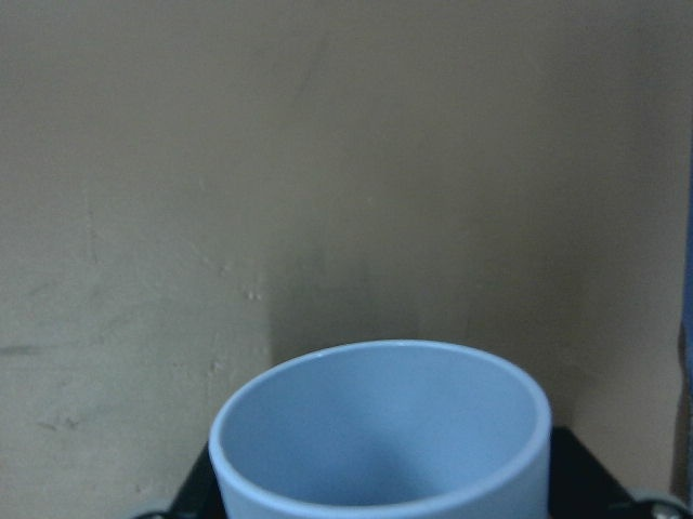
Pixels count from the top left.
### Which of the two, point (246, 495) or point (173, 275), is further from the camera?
That would be point (173, 275).

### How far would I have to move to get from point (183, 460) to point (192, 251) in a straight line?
That's roughly 69 millimeters.

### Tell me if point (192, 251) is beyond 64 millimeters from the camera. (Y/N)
Y

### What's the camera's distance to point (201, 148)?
That's 153 millimeters.

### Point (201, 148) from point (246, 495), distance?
About 99 millimeters.

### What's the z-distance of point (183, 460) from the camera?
Roughly 165 millimeters.

